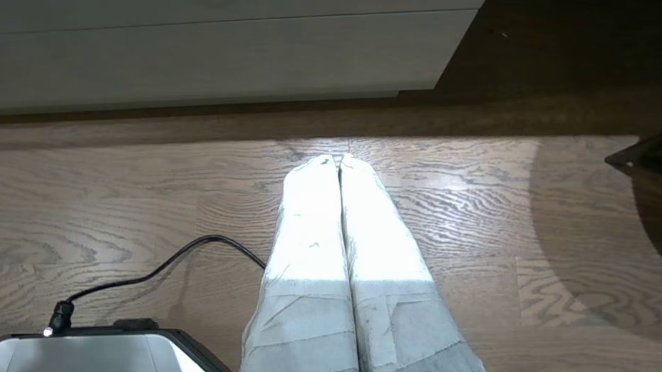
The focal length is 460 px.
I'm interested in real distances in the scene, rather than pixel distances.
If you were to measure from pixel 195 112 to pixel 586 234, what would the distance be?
796 mm

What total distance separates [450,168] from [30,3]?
729mm

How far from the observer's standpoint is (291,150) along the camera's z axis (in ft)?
3.00

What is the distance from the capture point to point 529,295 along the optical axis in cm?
86.5

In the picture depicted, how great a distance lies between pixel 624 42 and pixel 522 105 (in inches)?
10.05

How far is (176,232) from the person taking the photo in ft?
2.87

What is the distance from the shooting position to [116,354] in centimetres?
58.7

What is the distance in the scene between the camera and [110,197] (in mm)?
887

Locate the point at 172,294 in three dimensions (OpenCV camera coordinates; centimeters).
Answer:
(-30.5, 20.8, 85.1)

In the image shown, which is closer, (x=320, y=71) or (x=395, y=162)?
(x=320, y=71)

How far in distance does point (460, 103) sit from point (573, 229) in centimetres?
31.9

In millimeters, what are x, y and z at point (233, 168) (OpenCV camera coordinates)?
(-196, -35, 905)

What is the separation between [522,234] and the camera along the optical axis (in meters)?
0.89

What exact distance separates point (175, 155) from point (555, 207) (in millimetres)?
747

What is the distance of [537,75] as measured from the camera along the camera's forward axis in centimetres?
95.8

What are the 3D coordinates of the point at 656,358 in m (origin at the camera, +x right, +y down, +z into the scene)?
(0.581, 0.308, 0.849)

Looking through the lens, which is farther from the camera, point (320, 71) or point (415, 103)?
point (415, 103)

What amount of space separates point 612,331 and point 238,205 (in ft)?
2.39

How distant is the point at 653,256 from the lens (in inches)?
34.92

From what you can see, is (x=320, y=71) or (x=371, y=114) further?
(x=371, y=114)

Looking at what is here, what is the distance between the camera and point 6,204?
879 mm
